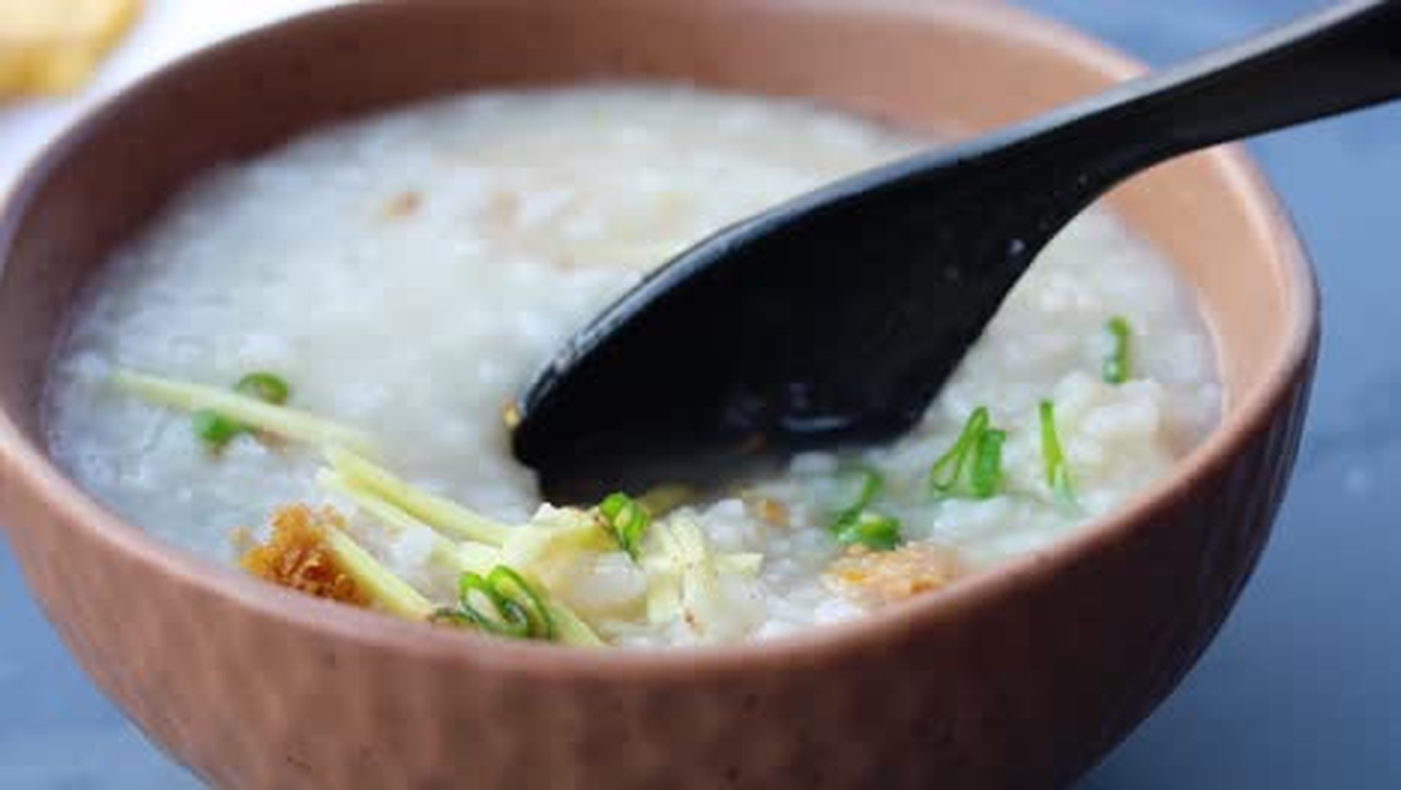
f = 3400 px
End to end, the congee at pixel [477, 276] spans about 12.5cm.
Between the congee at pixel [477, 276] and the yellow food piece at pixel [890, 573], the one that comes first in depth is the yellow food piece.
